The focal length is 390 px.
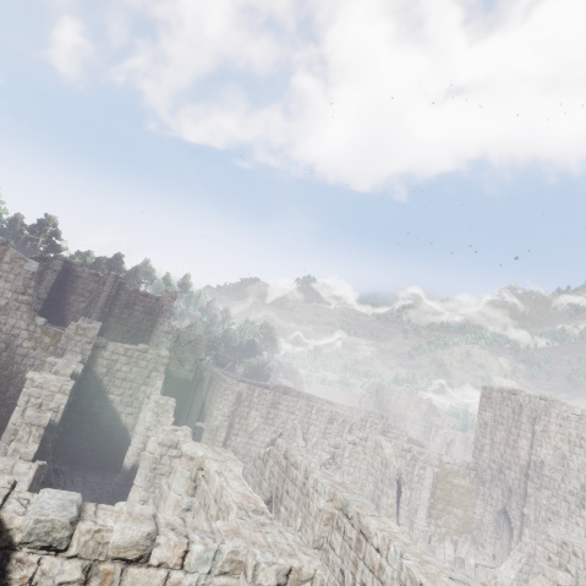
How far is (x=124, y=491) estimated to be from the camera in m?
18.8

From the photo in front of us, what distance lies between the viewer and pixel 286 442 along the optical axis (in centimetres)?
1767

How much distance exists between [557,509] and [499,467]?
4538 mm

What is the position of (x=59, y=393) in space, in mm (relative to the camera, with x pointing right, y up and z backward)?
(-8474, -3591, -13787)

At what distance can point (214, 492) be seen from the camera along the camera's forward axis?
30.9 feet

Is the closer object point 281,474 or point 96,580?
point 96,580

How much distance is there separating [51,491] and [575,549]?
1771 centimetres

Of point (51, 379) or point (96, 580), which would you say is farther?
point (51, 379)

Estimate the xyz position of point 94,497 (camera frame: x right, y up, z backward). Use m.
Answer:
(-10.04, -10.19, -19.77)

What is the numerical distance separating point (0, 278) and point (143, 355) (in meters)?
9.39

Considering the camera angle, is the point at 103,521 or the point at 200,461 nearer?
the point at 103,521

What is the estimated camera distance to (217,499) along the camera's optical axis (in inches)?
360

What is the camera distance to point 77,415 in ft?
75.2

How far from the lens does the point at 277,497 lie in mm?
16217

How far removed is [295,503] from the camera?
14.7 metres

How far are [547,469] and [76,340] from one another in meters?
30.7

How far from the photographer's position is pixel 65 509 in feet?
18.6

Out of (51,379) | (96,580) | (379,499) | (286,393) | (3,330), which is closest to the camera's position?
(96,580)

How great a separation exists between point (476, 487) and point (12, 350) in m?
33.3

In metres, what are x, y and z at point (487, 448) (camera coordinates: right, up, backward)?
(14.56, -11.65, -32.20)

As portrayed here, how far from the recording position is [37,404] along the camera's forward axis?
1349 centimetres

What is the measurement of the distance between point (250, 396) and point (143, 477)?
1506 centimetres

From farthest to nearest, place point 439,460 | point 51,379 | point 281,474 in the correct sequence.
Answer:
point 439,460, point 281,474, point 51,379
